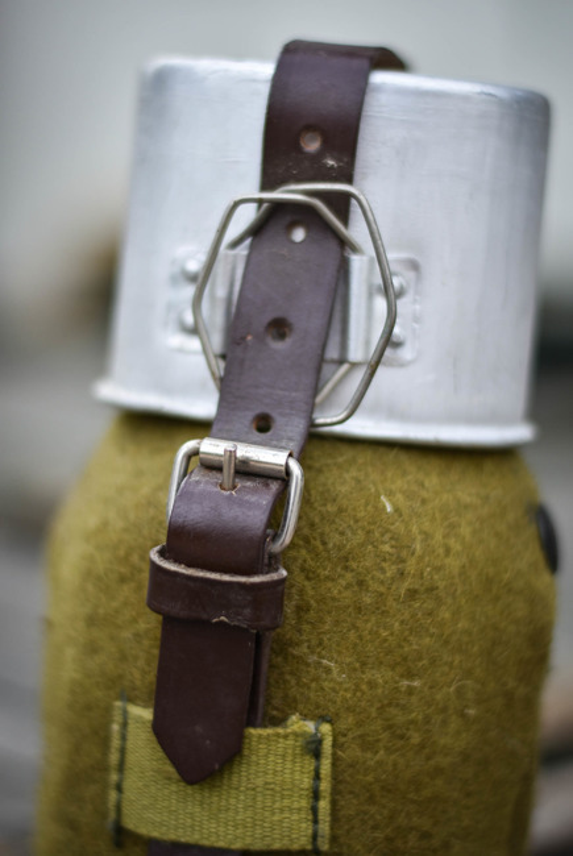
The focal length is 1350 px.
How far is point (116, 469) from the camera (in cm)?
35.5
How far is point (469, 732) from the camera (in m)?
0.331
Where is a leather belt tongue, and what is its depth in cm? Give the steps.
Position in the image: (262, 404)
Opposite edges: (190, 780), (335, 49)
Size in the image = √((335 - 190)² + (780 - 49)²) = 745 px
True size ≈ 17.4 cm
Distance from the camera = focal length · true size / size in the image = 1350 · 17.4 / 745 = 31.5 cm
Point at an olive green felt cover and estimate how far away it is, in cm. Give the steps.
Position in the image: (340, 649)
Opposite edges: (48, 618), (545, 657)
Size in the image = √((545 - 48)² + (657 - 618)²) = 499 px
True size ≈ 12.2 cm
Distance from the camera = focal length · true size / size in the image = 1350 · 12.2 / 499 = 33.0 cm
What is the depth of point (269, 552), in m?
0.302
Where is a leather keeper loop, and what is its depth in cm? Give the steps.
Position in the image: (215, 594)
Opposite edges: (149, 582), (282, 606)
Size in the image = √((282 - 149)² + (606 - 582)²) = 135 px
True size ≈ 3.0 cm
Distance from the camera = focal length · true size / size in the image = 1350 · 3.0 / 135 = 30.0 cm
